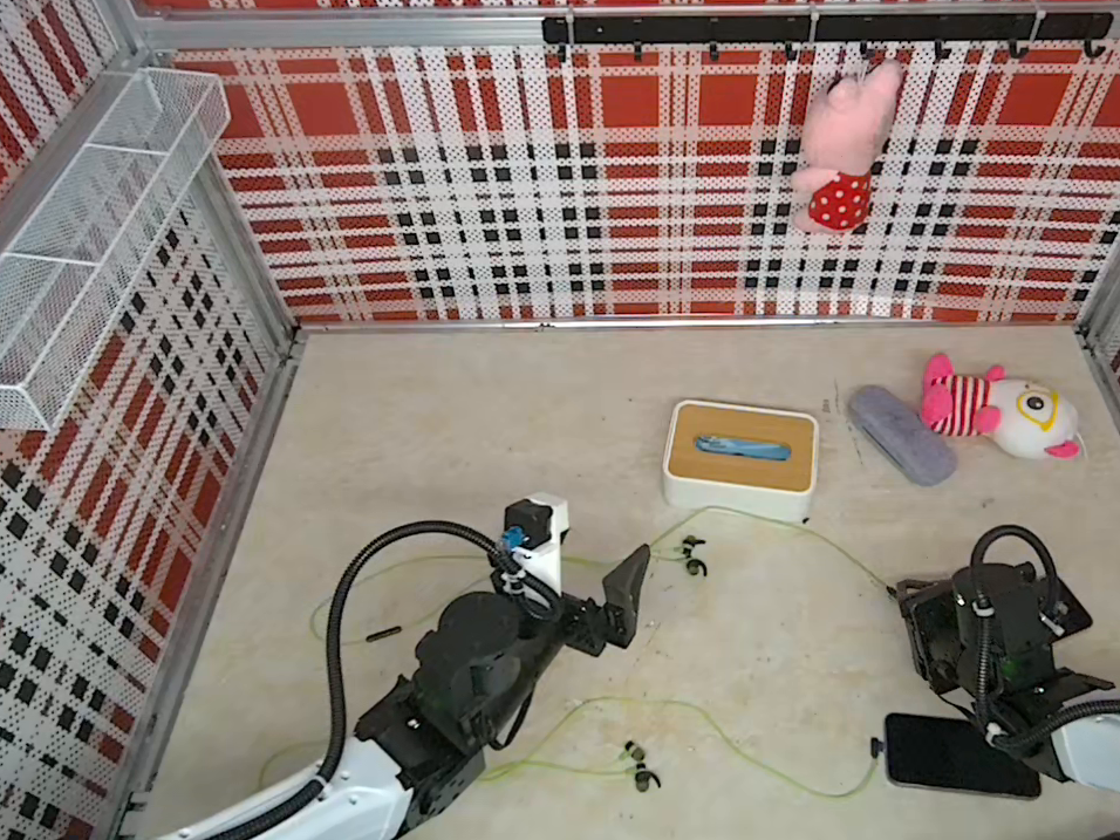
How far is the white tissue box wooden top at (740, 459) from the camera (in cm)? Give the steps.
Opposite edges: (662, 447), (818, 471)
True size ~ 18.6 cm
Size in pixels = sqrt((818 - 662)**2 + (471 - 447)**2) = 158 px
Focal length ~ 860 px
Distance from the camera = focal length * true size / size in pixels = 860 * 18.6 / 158 = 101.2 cm
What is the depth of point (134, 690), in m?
0.928
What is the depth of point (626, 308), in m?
1.275
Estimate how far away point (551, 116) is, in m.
1.027
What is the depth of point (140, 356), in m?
0.947
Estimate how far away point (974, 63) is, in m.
0.976
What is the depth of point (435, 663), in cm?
58.8
